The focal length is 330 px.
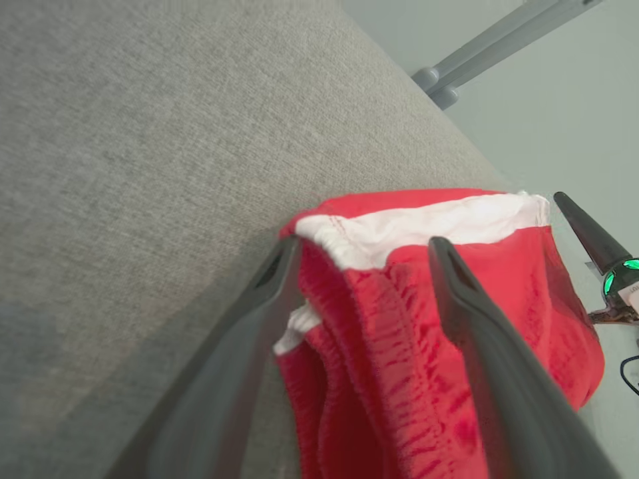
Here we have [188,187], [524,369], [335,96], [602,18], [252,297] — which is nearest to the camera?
[524,369]

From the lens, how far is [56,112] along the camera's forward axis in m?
0.093

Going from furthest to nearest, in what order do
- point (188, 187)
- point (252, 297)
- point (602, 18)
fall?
1. point (602, 18)
2. point (188, 187)
3. point (252, 297)

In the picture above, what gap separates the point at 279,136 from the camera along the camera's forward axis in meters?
0.135

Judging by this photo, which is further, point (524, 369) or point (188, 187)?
point (188, 187)

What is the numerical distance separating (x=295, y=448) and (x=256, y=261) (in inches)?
2.56

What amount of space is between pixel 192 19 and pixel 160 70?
0.029 m

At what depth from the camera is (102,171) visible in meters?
0.096

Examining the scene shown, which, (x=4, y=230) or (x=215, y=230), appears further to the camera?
(x=215, y=230)

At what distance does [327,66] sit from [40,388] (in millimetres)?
166

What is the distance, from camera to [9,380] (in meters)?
0.078

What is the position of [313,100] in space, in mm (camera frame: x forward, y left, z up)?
(152, 3, 66)

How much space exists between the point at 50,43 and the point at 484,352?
0.142 meters

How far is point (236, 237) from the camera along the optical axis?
11.5 cm

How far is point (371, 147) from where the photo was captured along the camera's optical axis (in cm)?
16.9

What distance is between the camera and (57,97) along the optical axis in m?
0.094

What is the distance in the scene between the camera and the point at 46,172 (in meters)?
0.089

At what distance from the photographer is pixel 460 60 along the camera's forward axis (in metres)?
0.498

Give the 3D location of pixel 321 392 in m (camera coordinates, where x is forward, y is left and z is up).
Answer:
(0.113, -0.001, -0.052)

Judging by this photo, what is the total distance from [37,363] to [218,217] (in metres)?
0.059

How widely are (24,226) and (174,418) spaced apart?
0.207 feet

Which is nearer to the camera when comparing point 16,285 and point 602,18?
point 16,285

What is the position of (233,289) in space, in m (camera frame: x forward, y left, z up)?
(0.111, 0.028, -0.016)
